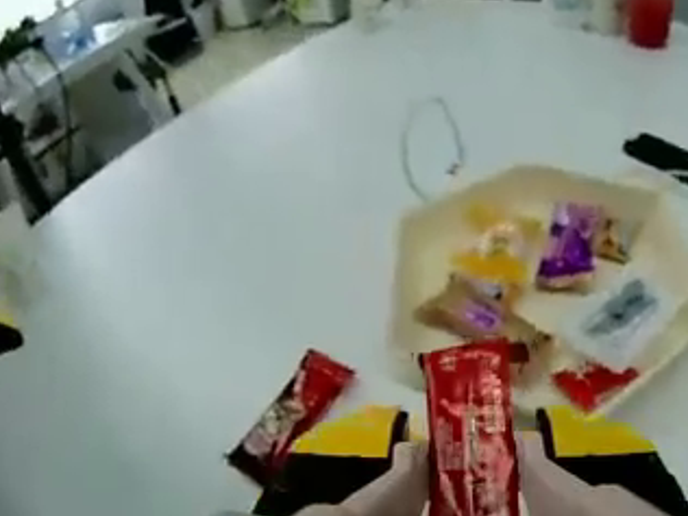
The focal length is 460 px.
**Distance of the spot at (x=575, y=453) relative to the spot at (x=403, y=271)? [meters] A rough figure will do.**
Roughly 0.23 m

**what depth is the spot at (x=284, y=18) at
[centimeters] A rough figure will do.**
Roughly 413 cm

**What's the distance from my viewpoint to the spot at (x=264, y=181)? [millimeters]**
Roughly 481 mm

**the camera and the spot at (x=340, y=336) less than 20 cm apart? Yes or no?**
No

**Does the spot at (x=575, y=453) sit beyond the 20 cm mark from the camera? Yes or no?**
No

